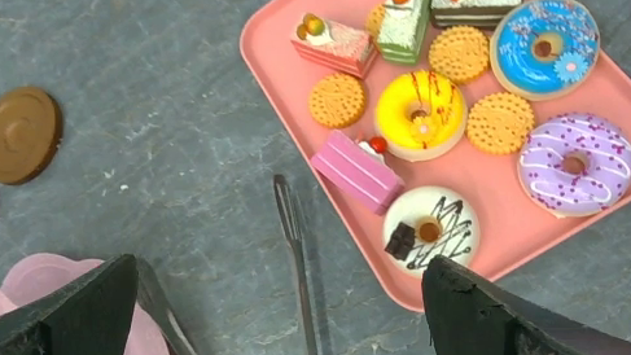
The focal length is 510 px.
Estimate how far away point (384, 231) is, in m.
0.366
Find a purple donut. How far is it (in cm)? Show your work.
Location: (575, 157)
Endpoints: (576, 113), (576, 215)
Size in the image = 215 - 113 = 102 px
True size ≈ 6.8 cm
Distance from the camera = focal length × true size / size in the image = 510 × 6.8 / 102 = 34.0 cm
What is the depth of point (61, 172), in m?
0.522
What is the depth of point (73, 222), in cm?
50.3
